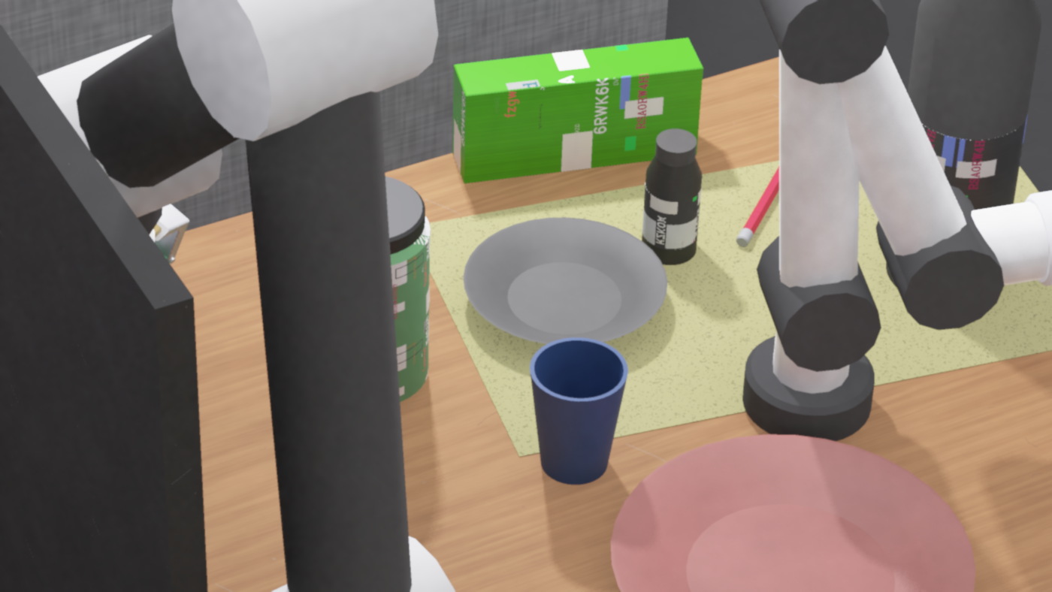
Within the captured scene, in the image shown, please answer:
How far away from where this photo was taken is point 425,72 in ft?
9.189

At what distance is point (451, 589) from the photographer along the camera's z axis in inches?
75.54

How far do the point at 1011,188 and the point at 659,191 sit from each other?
10.21 inches

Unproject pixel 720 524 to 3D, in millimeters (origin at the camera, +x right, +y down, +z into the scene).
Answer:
(133, 157, 2201)

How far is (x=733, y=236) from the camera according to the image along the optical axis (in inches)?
96.69

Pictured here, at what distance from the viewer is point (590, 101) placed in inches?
97.49

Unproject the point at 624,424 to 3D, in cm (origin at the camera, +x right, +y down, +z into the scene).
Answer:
(7.0, 9.2, 228.3)

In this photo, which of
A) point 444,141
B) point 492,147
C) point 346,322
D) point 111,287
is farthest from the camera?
point 444,141

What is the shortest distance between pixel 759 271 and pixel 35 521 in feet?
2.020

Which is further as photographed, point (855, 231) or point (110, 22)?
point (110, 22)

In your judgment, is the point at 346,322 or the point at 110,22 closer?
the point at 346,322

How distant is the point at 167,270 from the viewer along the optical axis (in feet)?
5.072

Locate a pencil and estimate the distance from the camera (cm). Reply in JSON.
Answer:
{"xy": [759, 211], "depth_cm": 246.5}

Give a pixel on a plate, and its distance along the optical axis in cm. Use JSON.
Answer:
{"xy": [565, 280], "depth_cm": 240.2}

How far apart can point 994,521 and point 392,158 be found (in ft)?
2.670

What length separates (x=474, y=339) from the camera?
7.717 ft

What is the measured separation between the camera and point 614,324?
92.81 inches

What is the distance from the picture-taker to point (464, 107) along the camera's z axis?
2.455 meters

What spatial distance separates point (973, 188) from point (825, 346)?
0.195 metres
